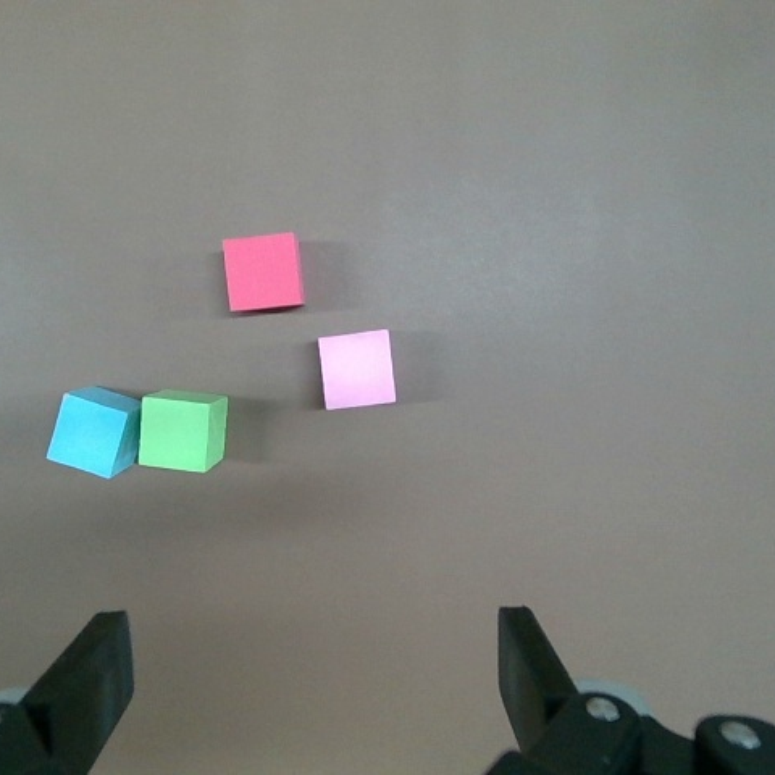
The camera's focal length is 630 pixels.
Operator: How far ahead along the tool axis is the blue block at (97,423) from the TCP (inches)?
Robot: ~14.6 inches
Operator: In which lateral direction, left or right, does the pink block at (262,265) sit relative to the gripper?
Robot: left
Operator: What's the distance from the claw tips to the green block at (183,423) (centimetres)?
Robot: ~39.2 centimetres
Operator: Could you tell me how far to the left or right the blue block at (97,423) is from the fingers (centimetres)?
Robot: 20.8 centimetres left
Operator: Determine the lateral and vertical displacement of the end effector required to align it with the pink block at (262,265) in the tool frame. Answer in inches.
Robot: 2.6 inches left and 4.8 inches up
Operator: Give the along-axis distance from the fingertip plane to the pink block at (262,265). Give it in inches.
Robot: ~14.8 inches
